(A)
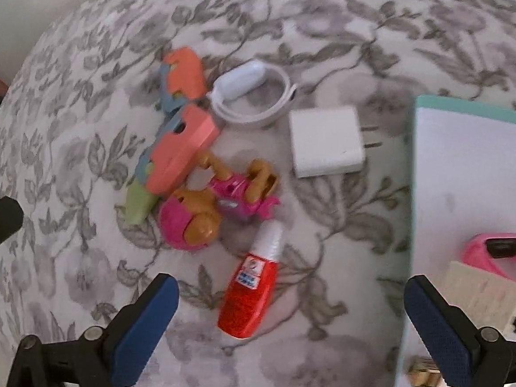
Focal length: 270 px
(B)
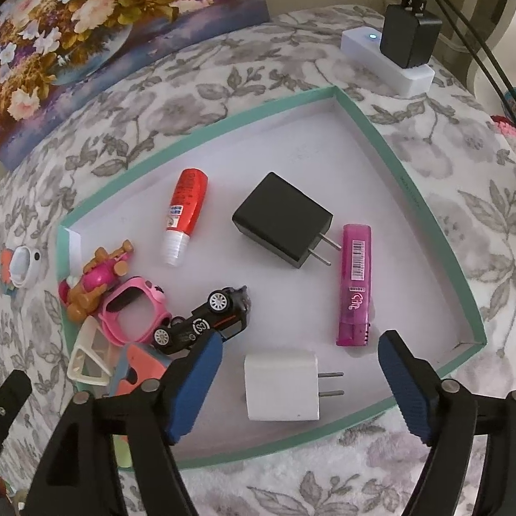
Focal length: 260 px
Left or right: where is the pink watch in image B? left
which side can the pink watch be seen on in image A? right
